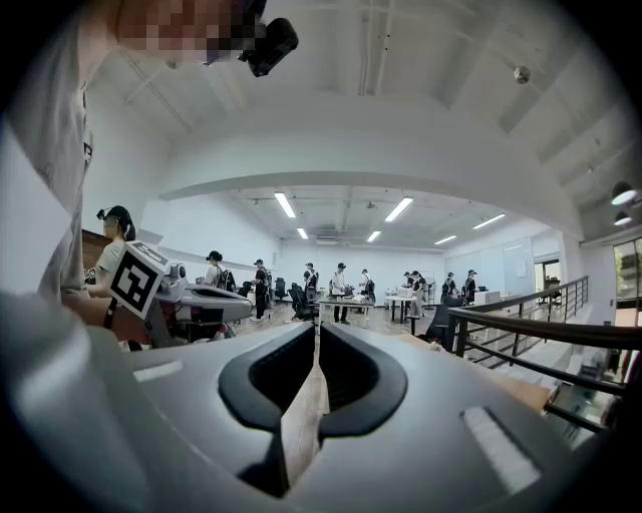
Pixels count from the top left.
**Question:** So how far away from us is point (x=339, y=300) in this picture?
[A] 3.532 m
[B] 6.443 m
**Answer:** [A] 3.532 m

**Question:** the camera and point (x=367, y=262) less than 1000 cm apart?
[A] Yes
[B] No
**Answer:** [A] Yes

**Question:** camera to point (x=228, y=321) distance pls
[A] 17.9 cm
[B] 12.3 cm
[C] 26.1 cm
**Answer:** [A] 17.9 cm

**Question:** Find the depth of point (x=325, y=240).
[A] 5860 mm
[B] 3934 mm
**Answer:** [A] 5860 mm

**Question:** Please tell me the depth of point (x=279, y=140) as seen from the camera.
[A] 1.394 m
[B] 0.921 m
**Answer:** [A] 1.394 m

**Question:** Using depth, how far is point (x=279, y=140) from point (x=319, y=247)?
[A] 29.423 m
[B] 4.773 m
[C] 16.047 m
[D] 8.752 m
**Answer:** [B] 4.773 m

